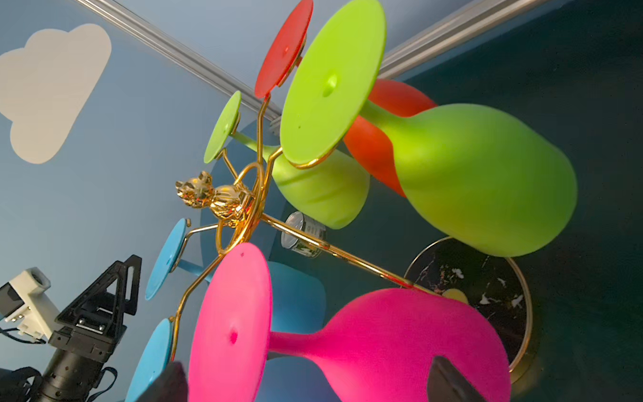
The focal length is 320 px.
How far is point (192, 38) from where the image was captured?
71.0 centimetres

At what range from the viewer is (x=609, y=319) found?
0.29 meters

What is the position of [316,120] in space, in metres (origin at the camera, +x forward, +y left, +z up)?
(0.150, 0.003, 0.036)

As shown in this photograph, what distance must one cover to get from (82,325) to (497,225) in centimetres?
41.9

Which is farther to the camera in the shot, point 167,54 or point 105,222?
point 167,54

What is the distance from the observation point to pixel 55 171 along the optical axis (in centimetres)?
62.6

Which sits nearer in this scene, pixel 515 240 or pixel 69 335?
pixel 515 240

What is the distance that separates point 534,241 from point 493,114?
82mm

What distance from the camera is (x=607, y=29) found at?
371mm

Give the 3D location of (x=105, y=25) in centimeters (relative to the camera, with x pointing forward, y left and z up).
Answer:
(68.3, 48.8, 37.2)

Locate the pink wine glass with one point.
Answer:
[384, 356]

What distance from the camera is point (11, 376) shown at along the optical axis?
1.118 ft

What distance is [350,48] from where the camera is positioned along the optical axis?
0.491 feet

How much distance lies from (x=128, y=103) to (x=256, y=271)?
0.74m

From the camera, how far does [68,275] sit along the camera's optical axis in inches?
24.98

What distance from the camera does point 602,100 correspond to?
34.9 centimetres

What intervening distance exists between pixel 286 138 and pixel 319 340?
0.10 meters

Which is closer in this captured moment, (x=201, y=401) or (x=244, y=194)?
(x=201, y=401)
